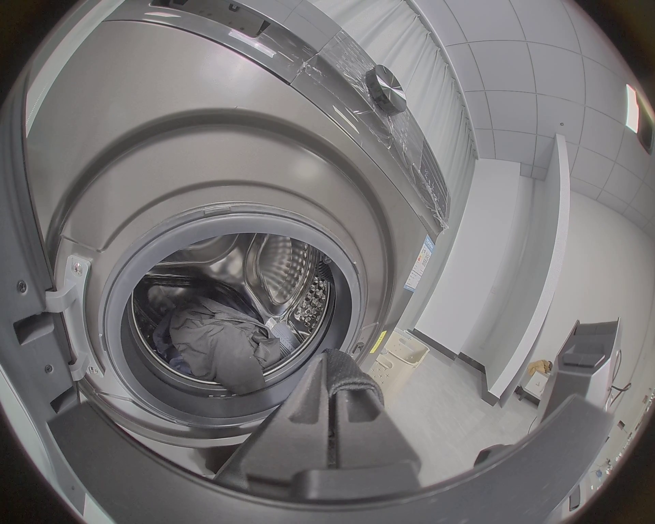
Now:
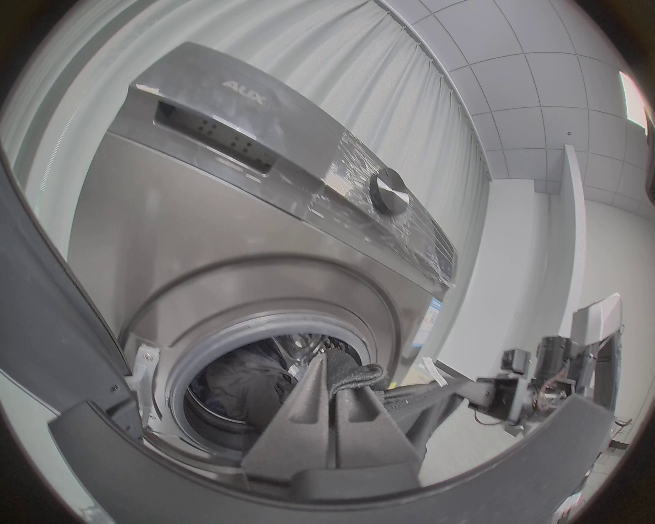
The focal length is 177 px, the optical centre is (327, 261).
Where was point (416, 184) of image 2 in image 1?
hidden
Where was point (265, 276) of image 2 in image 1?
[237, 147]
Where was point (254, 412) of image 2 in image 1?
[224, 369]
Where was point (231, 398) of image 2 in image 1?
[197, 355]
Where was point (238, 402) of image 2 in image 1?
[206, 358]
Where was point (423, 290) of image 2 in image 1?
[418, 220]
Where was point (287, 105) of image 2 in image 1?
out of view
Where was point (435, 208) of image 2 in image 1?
hidden
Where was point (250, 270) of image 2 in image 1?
[218, 136]
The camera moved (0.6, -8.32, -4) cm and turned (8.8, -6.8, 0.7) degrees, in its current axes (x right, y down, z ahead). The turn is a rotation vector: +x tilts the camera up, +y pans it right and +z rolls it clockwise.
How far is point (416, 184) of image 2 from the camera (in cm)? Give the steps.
In image 1: hidden, so can't triangulate
Depth by eye ~ 102.4 cm
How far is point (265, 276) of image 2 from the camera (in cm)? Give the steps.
In image 1: (237, 147)
Lens distortion: too large to triangulate
Depth by eye ~ 17.2 cm
